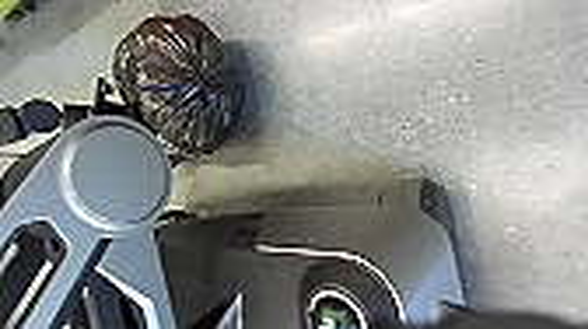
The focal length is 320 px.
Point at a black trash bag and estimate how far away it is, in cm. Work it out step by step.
Location: (180, 82)
Opposite edges: (132, 32), (228, 128)
Size in pixels = sqrt((228 - 132)**2 + (128 - 32)**2) = 136 px
True size ~ 23.0 cm
Depth = focal length * true size / size in pixels = 320 * 23.0 / 136 = 54.1 cm
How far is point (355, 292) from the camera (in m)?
0.256
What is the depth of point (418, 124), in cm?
47.5
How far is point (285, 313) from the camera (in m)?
0.310
